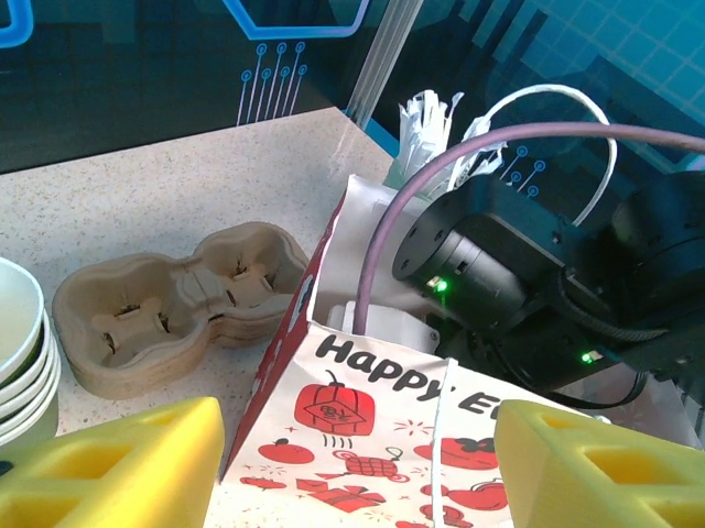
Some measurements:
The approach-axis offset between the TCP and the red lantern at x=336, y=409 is 0.097 meters.
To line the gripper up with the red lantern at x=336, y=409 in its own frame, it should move 0.011 meters left and 0.097 meters down.
